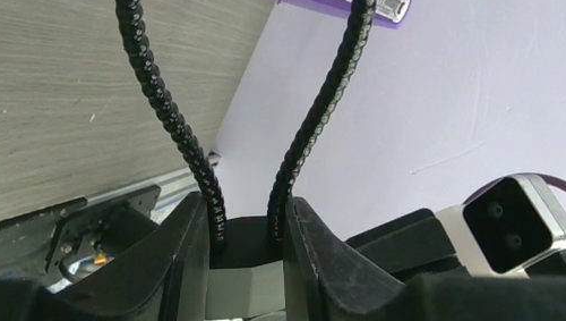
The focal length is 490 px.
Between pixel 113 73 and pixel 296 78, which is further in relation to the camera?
pixel 296 78

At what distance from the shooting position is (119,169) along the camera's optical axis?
562 mm

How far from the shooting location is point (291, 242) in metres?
0.104

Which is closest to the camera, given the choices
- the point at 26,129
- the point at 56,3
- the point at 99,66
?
the point at 56,3

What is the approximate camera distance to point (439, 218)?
0.279 m

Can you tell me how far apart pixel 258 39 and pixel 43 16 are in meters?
0.460

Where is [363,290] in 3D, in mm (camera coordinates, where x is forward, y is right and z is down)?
(75, 12, 19)

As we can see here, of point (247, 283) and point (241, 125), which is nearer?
point (247, 283)

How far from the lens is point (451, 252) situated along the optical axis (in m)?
0.257

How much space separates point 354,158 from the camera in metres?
0.812

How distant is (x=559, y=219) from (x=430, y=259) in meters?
0.067

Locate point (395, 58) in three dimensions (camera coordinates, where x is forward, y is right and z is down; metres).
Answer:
(0.770, 0.175, -0.160)

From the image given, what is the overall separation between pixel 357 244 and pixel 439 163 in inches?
22.14

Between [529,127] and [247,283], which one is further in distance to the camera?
[529,127]

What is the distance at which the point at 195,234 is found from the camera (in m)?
0.107

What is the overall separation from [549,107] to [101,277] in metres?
0.774

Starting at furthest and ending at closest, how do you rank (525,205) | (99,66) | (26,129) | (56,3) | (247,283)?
(99,66)
(26,129)
(56,3)
(525,205)
(247,283)

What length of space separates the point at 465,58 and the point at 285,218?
696 millimetres

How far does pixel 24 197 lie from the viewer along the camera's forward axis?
16.82 inches

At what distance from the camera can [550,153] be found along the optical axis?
0.736 m

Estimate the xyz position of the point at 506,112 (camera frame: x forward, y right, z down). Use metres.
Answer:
(0.742, 0.330, -0.071)

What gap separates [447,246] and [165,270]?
0.205m

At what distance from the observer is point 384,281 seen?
0.082m
